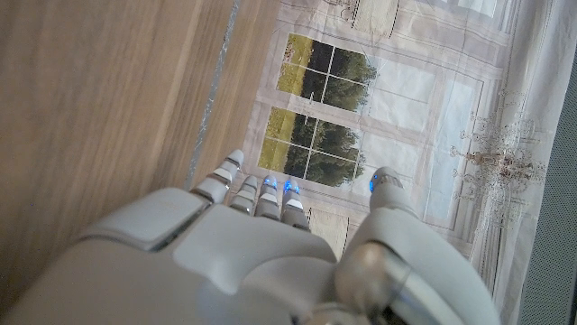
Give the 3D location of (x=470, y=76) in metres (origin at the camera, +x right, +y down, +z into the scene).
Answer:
(0.491, -0.238, 0.553)

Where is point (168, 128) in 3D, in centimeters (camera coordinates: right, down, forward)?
(-11.6, -3.5, 18.8)

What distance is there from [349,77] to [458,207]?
1.448 feet

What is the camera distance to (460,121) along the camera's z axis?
0.552 m

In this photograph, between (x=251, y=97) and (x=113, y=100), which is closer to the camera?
(x=113, y=100)

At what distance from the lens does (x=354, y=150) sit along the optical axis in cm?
53.4

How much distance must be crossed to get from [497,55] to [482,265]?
1.772 ft

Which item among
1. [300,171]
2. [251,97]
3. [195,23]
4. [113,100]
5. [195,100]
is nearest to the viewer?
[113,100]

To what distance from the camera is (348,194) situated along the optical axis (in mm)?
531

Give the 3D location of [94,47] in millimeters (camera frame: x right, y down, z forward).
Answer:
(-105, -60, 107)

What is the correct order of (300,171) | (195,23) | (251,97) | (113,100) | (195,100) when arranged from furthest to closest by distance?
1. (300,171)
2. (251,97)
3. (195,100)
4. (195,23)
5. (113,100)

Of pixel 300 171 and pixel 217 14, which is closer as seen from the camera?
pixel 217 14

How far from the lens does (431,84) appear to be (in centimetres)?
54.5

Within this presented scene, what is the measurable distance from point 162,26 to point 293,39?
1.487 ft

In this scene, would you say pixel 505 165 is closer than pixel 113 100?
No

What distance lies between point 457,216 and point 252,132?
0.591 meters

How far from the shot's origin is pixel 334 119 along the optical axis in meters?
0.534

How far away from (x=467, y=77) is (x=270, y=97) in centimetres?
54.5

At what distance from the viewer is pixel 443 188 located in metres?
0.546

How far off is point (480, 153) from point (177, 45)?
0.724 metres

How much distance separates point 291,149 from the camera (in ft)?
1.726

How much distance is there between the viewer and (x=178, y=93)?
19.0 centimetres

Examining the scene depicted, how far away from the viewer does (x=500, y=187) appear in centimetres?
55.6
